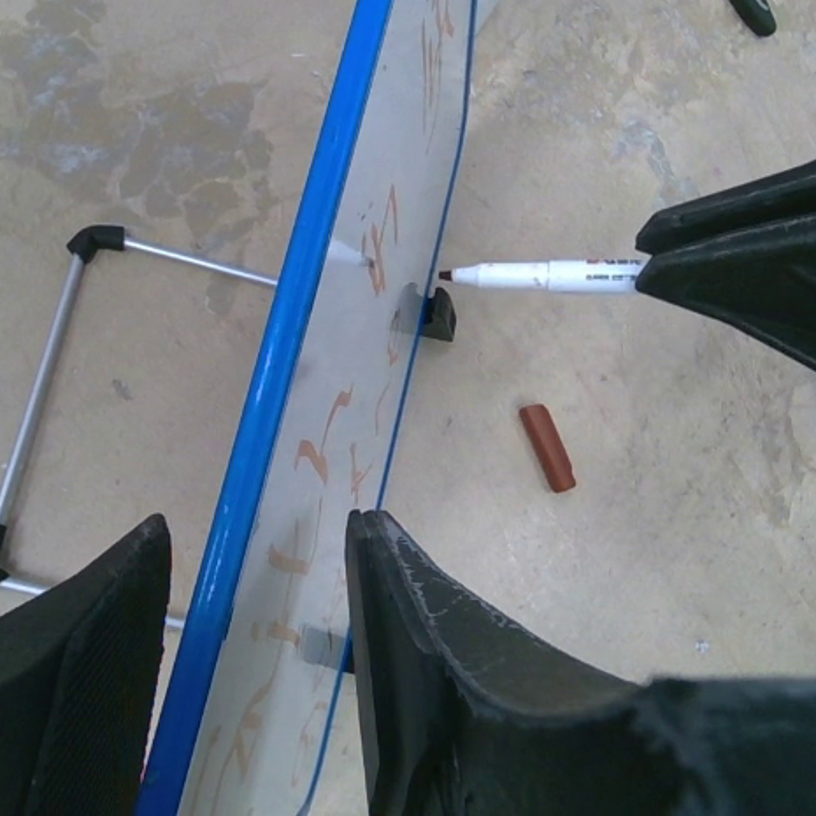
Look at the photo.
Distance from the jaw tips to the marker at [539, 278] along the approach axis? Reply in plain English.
The remaining forward travel before the fingers are even with the marker at [539, 278] is 3.7 in.

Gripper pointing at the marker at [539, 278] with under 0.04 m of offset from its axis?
No

